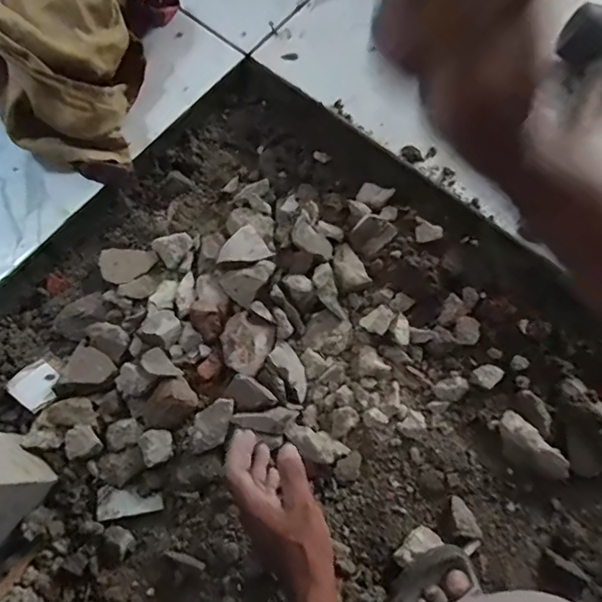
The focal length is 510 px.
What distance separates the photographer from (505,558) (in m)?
0.566

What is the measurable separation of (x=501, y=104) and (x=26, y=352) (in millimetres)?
567

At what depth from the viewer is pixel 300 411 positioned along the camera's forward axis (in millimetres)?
592

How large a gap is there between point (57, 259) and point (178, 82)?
11.01 inches

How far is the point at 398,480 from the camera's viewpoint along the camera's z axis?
576 millimetres

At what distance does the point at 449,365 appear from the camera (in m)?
0.626

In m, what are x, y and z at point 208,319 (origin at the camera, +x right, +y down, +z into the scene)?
(-0.109, 0.022, 0.600)

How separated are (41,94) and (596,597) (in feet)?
2.628

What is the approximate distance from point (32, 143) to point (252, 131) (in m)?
0.276

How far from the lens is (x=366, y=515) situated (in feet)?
1.859

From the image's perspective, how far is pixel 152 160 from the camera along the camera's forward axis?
0.655 meters

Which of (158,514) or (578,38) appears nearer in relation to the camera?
(158,514)

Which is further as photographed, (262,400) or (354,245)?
(354,245)

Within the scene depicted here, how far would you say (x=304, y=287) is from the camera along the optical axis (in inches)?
23.87

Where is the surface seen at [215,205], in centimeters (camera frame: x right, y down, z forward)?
(-11.4, -12.7, 67.5)

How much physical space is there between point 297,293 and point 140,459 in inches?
10.24

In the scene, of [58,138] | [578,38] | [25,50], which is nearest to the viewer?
[25,50]

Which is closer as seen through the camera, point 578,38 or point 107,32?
point 107,32

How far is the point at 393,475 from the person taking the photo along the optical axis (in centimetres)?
57.7

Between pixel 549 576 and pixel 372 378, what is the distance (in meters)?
0.275

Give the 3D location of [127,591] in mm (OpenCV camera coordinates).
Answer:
(-183, 307, 529)

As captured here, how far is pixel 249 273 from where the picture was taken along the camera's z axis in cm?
60.1

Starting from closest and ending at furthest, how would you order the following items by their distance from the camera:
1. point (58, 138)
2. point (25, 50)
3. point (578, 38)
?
point (25, 50) → point (58, 138) → point (578, 38)
